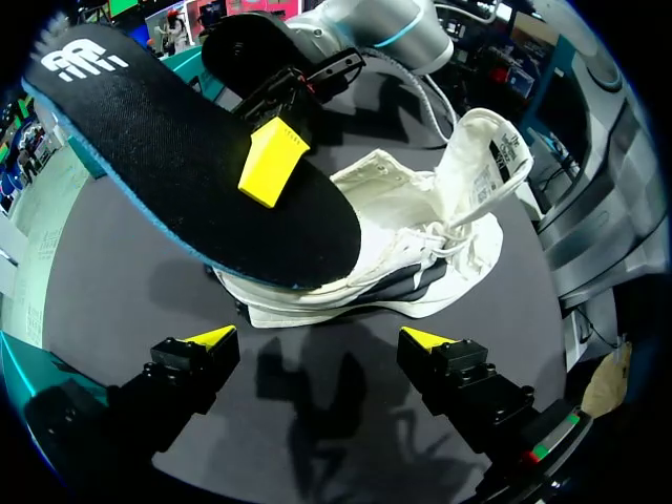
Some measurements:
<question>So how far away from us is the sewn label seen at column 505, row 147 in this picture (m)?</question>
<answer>About 0.091 m</answer>
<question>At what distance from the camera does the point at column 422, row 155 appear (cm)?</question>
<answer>About 31.8 cm</answer>
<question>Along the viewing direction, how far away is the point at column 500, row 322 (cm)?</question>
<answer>About 19.9 cm</answer>
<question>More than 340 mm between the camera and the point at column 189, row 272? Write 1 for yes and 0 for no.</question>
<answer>0</answer>
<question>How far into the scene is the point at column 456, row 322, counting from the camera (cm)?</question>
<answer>About 20.0 cm</answer>
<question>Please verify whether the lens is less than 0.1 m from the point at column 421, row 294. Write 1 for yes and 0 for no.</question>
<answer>0</answer>
